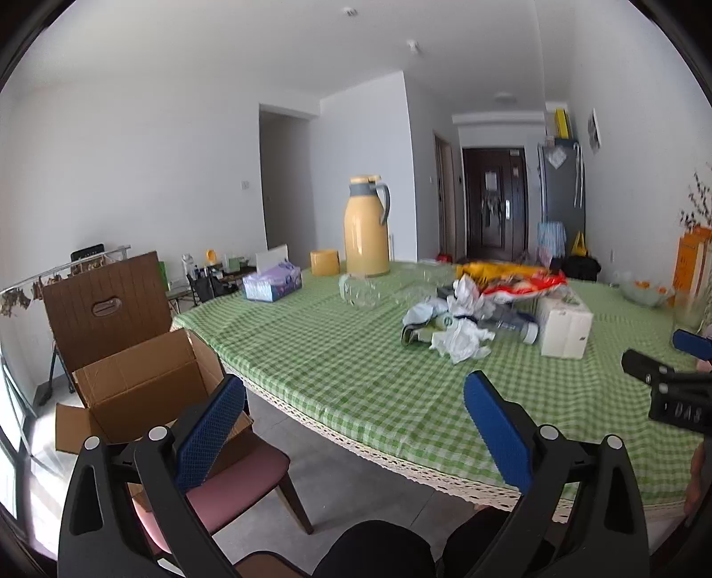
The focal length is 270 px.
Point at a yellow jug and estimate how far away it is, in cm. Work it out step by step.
Location: (367, 227)
Edges: (343, 226), (387, 226)
Apparent span = 387 - 343 = 44 px
True span ≈ 13.3 cm
Depth = focal length * true span / apparent span = 270 * 13.3 / 44 = 81.6 cm
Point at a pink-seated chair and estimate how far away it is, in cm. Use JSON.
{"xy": [240, 485], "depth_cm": 41.7}
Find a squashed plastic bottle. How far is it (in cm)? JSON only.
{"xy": [512, 323], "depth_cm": 36.9}
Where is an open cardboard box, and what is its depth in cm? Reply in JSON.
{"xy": [147, 383], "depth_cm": 43.5}
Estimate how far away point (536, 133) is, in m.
3.277
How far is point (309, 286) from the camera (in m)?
0.754
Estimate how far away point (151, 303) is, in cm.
61.1
